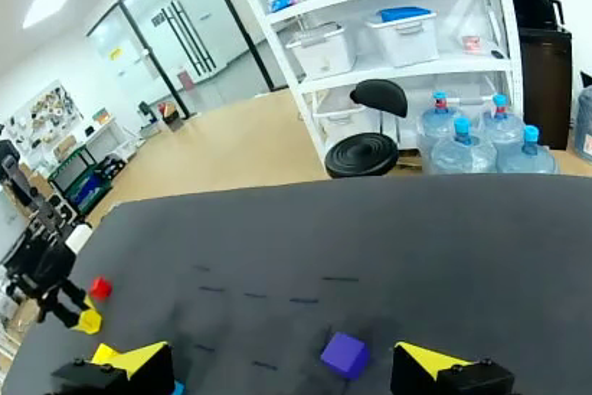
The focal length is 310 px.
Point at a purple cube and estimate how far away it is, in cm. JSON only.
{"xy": [343, 353], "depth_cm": 24.8}
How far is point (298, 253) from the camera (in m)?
0.396
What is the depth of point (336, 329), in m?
0.301
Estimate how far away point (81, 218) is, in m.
3.151
